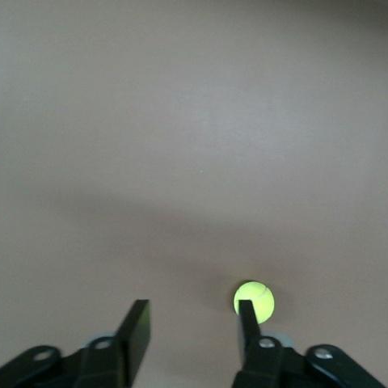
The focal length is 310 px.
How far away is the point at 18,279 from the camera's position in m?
0.55

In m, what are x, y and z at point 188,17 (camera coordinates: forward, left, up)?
(0.491, 0.008, 0.276)

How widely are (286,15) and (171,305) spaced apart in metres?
0.51

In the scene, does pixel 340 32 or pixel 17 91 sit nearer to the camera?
pixel 340 32

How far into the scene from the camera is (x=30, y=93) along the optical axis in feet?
1.69

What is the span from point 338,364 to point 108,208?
47.0cm

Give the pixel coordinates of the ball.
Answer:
[254,301]

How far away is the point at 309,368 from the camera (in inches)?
4.02

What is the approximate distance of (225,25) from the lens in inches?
19.26

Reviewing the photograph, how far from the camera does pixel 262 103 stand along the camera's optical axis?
1.636ft

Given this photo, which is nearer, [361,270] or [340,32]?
[340,32]

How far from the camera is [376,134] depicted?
1.619 feet

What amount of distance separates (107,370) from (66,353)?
538mm

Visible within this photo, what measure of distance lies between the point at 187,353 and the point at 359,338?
306mm

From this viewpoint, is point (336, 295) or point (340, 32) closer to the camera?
point (340, 32)

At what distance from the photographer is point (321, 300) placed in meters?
0.53

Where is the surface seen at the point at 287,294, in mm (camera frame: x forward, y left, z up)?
(527, -161, -173)

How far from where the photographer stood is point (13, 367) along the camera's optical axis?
105 millimetres
